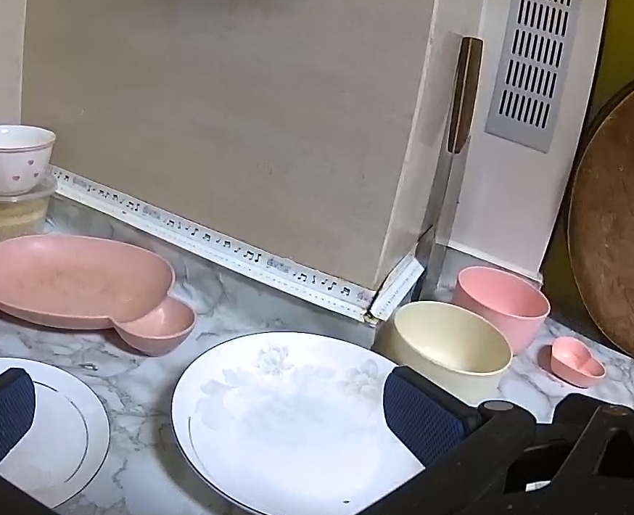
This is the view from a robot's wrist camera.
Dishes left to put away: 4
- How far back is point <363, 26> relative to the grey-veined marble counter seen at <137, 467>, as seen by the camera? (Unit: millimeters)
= 69
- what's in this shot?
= A gripper is over a marble-look counter with white plates, a pink divided dish and some bowls, next to a beige panel with a music-note strip along its bottom edge.
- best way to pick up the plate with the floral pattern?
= Grip it gently by the rim and keep it level, since it could chip or break.
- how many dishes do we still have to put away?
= There are 4 dishes left to put away.
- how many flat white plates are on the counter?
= There are two flat white plates.
